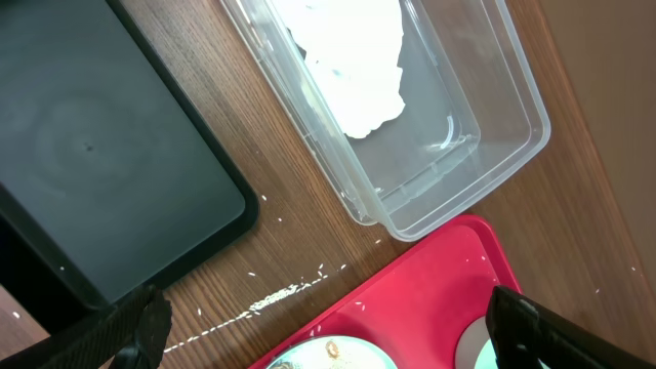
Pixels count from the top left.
> Point column 415, row 297 vs point column 214, row 110, which is nearer the lens? Answer in JSON.
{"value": "point column 214, row 110"}
> i need the depth for point column 249, row 298
Give it in centimeters. Answer in JSON.
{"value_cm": 33.4}
> Find the distance between point column 326, row 19 and the camera. Give it in centimeters. Answer in JSON.
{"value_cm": 30.9}
> depth of point column 636, row 36
Give it in centimeters. Answer in JSON.
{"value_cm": 47.2}
> Quick one: depth of point column 239, row 235? Give it in centimeters. Answer in JSON.
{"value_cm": 32.3}
